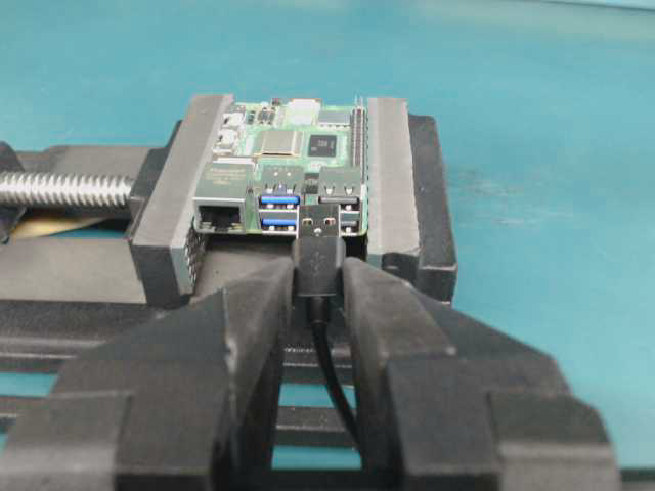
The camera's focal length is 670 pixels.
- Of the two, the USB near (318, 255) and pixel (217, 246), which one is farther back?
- pixel (217, 246)
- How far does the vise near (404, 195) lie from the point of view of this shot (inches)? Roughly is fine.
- roughly 9 inches
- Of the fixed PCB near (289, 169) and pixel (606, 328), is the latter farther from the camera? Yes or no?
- yes
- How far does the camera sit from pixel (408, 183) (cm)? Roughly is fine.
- roughly 24 centimeters
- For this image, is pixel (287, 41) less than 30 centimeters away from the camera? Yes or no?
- no
